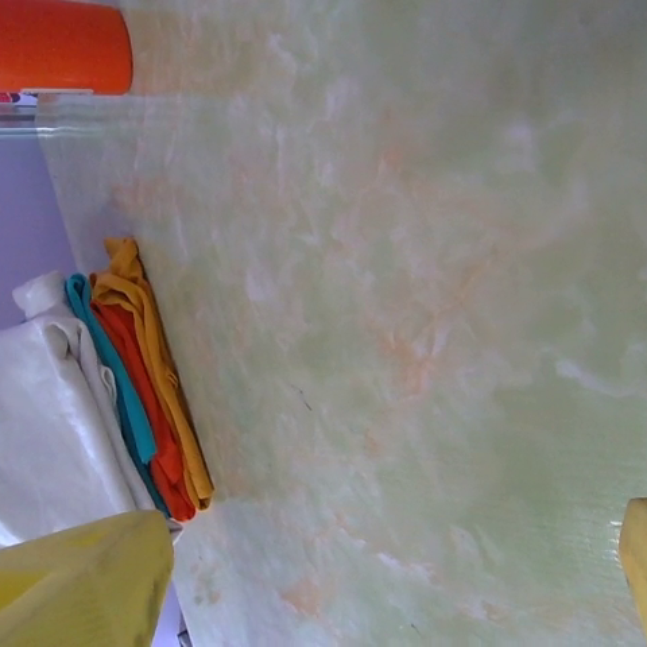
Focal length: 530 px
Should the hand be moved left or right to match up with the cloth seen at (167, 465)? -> Left
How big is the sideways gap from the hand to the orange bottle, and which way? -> Left: 21.0 centimetres
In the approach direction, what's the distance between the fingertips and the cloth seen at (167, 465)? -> Roughly 25.7 centimetres
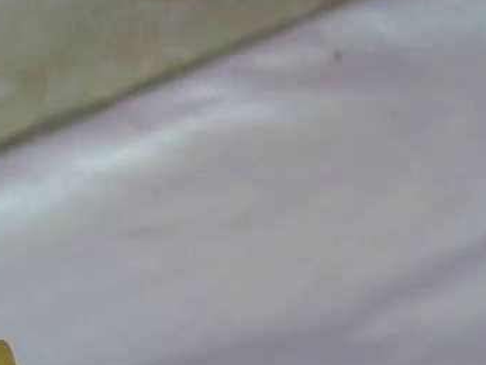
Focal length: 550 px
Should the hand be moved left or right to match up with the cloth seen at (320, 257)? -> Right
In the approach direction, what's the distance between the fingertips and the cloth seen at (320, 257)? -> Roughly 8.8 centimetres
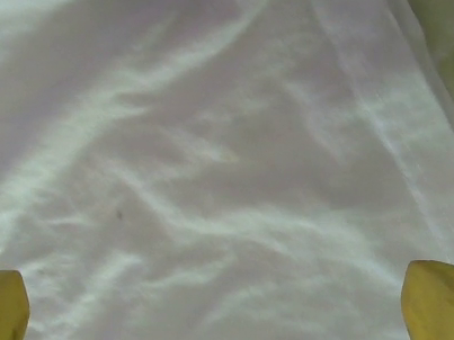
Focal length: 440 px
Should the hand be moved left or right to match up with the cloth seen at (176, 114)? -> Left
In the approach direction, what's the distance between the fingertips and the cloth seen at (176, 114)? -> Roughly 8.3 centimetres
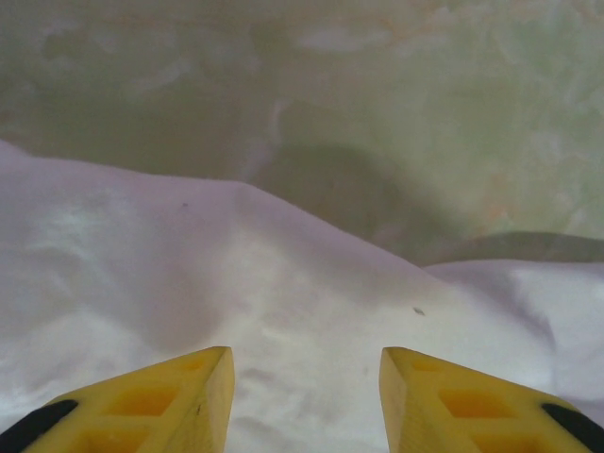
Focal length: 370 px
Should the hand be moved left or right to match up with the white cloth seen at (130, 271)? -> Left
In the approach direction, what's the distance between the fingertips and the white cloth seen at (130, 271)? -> Roughly 1.8 centimetres
